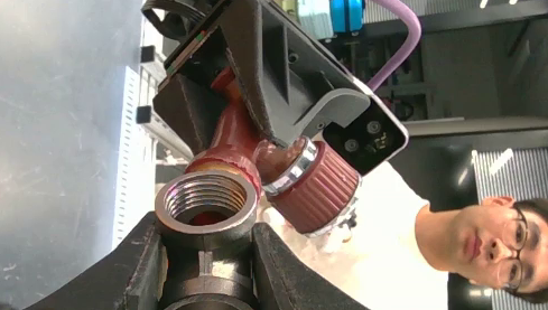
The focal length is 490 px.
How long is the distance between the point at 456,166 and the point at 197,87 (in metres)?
4.16

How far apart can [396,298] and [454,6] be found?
12.056 ft

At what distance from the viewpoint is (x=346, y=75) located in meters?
0.27

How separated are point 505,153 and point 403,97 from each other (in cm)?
88.0

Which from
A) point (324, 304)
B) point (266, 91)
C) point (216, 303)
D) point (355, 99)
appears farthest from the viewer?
point (355, 99)

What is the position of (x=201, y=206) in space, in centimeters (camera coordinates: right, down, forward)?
(-2.0, 1.4, 13.2)

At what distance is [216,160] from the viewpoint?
0.16 metres

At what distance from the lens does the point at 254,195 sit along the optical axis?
127mm

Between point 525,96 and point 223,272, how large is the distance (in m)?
4.42

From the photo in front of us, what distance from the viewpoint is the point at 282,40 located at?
0.751 ft

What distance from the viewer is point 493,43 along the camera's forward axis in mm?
4146

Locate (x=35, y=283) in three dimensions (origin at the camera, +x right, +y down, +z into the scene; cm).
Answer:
(-26.2, 14.2, 49.9)

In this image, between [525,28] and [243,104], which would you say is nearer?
[243,104]

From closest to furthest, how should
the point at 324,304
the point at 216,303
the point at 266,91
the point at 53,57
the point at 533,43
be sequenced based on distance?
the point at 324,304, the point at 216,303, the point at 266,91, the point at 53,57, the point at 533,43

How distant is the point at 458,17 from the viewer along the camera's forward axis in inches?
161.86

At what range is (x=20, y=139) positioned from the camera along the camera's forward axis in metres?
0.49

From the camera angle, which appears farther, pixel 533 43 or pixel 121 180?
pixel 533 43

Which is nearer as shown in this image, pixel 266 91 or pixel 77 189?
pixel 266 91

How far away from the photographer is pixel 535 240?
0.95 metres

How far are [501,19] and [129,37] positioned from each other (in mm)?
3956

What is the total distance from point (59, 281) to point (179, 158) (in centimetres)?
40.5

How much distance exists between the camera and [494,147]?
13.253 ft

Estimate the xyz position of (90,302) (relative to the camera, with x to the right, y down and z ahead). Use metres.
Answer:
(-0.029, 0.024, 0.073)
